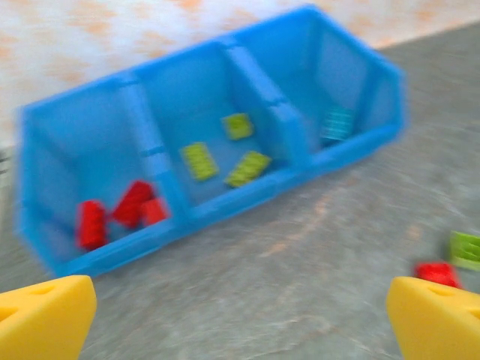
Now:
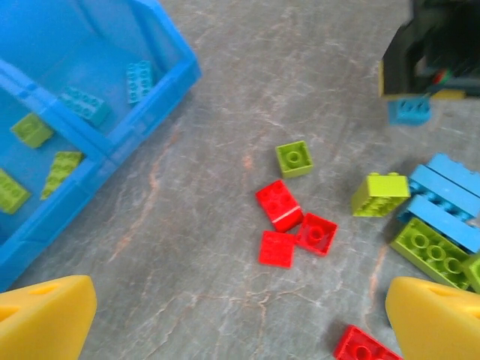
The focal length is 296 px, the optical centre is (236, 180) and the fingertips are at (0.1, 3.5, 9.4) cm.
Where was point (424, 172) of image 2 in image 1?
out of view
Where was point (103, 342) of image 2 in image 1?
[235, 319]
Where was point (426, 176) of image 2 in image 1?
out of view
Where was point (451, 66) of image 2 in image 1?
out of view
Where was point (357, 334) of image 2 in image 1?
out of view
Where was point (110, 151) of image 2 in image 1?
[310, 169]
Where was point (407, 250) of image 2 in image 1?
out of view
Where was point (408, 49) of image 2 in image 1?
out of view
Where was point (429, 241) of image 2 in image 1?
out of view
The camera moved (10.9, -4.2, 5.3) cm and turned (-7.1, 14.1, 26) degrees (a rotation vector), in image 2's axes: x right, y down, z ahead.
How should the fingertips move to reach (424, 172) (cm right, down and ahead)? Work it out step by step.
Same point in image 1: out of view, so can't triangulate
Estimated depth ≈ 28.3 cm
Right of the camera ≈ 18.2 cm
Down from the camera ≈ -0.8 cm
Offset = (right, down, depth) - fingertips = (18.2, -0.8, 28.3) - (0.1, 3.5, 9.4) = (18.1, -4.3, 18.9) cm
If I closed now, would that point be between the fingertips? no
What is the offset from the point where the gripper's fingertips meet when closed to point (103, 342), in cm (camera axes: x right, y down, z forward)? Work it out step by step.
Same point in image 1: (235, 319)
Lens distortion: small
With the camera's turn undone = (235, 319) rotated by (7.1, -14.1, -26) degrees = (216, 281)
Shift in x = 216 - 103 = 113 px
Pixels from centre = 216 - 236 = -20 px
Depth = (focal length * move right - pixels from centre * move ahead) / shift = (296 * 10.9 - (-20) * 5.3) / 113 = (3226.4 - (-106)) / 113 = 3332.4 / 113 = 29.5 cm
Right of the camera ≈ -13.5 cm
Down from the camera ≈ 16.3 cm
Offset = (right, down, depth) - fingertips = (-13.5, 16.3, 29.5) - (0.1, 3.5, 9.4) = (-13.6, 12.8, 20.1) cm
If I closed now, would that point be between the fingertips? no
